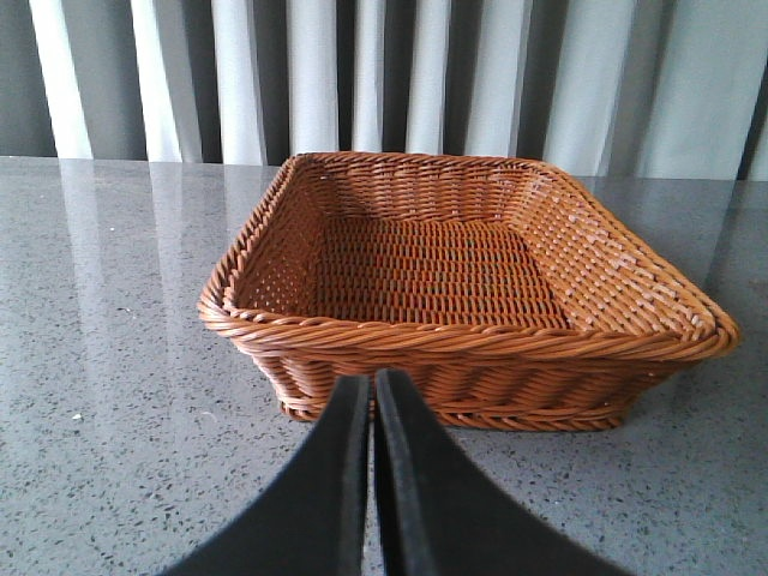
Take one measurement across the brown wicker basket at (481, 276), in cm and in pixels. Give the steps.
Physical span ≈ 24.0 cm
Edge pixels: (209, 281), (713, 302)
Apparent span = √((713 - 209)² + (302 - 281)²) = 504 px
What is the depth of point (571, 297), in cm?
39.4
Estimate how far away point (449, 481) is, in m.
0.07
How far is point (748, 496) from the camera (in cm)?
26.0
